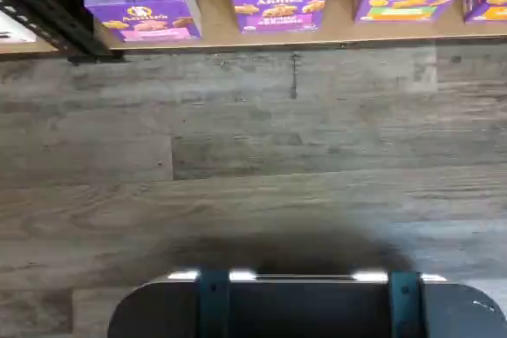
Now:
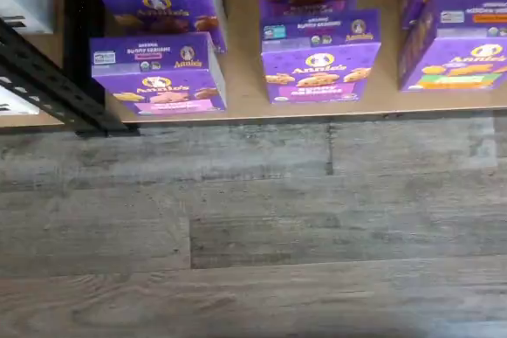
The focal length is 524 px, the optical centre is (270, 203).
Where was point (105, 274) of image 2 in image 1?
[99, 184]
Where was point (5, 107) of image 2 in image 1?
[7, 35]
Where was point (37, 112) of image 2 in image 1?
[34, 39]
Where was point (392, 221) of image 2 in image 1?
[346, 138]
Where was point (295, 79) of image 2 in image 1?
[259, 10]
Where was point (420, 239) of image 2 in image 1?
[369, 154]
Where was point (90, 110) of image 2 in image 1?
[81, 37]
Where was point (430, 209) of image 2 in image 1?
[379, 128]
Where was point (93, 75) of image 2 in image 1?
[86, 5]
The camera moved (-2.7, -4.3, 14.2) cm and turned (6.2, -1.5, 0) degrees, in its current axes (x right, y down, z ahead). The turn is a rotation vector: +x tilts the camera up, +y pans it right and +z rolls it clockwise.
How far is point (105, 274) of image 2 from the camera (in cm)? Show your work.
Same point in image 1: (99, 184)
Lens distortion: small
Without the rotation = (99, 184) rotated by (-6.2, 1.5, 0) degrees = (114, 241)
Disparity in y = 241 - 274 = -33 px
Pixels from centre = 241 - 203 = 38 px
Depth = (focal length * move down - pixels from centre * move ahead) / disparity = (524 * (-4.3) - 38 * 14.2) / (-33) = (-2253.2 - 539.6) / (-33) = -2792.8 / (-33) = 84.6 cm
